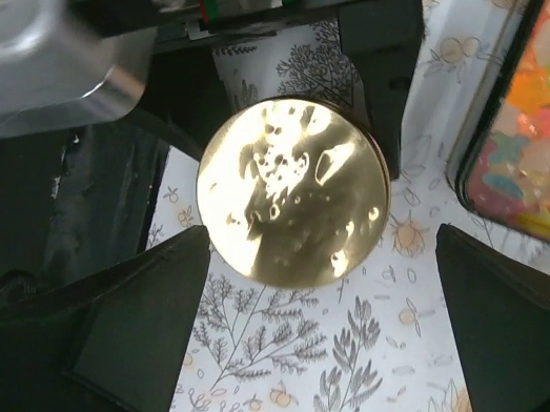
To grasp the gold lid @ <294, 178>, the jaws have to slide left.
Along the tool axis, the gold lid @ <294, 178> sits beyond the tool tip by 0.030 m.
